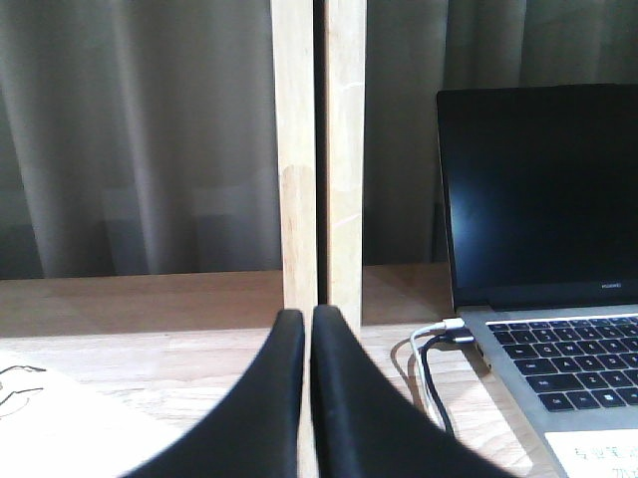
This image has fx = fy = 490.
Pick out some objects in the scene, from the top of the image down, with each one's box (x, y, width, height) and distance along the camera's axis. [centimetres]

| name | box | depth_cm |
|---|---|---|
| gray curtain | [364, 0, 274, 263] | 57.8 |
| gray curtain | [0, 0, 281, 278] | 60.0 |
| gray laptop | [437, 85, 201, 392] | 48.5 |
| white cable | [410, 318, 55, 112] | 44.4 |

